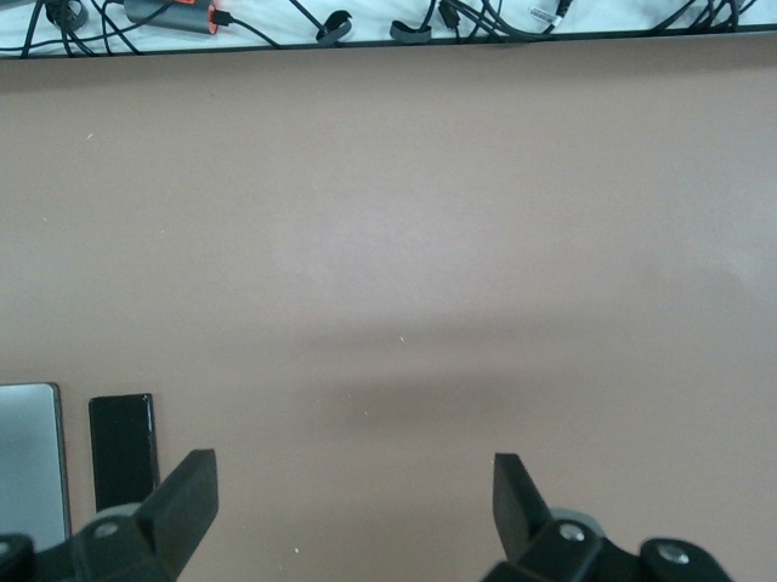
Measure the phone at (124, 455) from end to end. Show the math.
True size ≈ 12.8 cm
Edge pixels: (120, 396), (128, 502)
Apparent size = sqrt((128 - 120)^2 + (502 - 396)^2) = 106 px
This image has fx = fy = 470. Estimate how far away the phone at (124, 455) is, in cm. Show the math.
Depth = focal length * true size / apparent size = 470 * 12.8 / 106 = 56.8 cm
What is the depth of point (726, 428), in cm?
55.2
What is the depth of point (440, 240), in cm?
54.7
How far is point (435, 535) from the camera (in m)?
0.556
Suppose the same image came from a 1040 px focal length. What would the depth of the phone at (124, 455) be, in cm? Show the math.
Depth = focal length * true size / apparent size = 1040 * 12.8 / 106 = 125.6 cm
